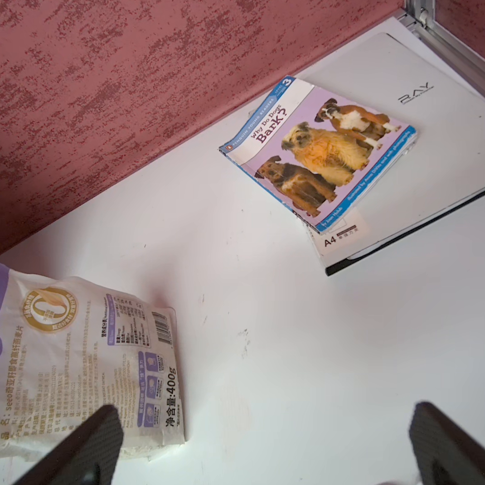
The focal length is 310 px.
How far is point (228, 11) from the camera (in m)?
0.47
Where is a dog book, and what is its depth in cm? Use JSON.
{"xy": [316, 146], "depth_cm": 39.0}
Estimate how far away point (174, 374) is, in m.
0.34
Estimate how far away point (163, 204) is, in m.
0.52
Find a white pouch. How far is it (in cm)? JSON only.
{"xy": [44, 348], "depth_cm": 25.9}
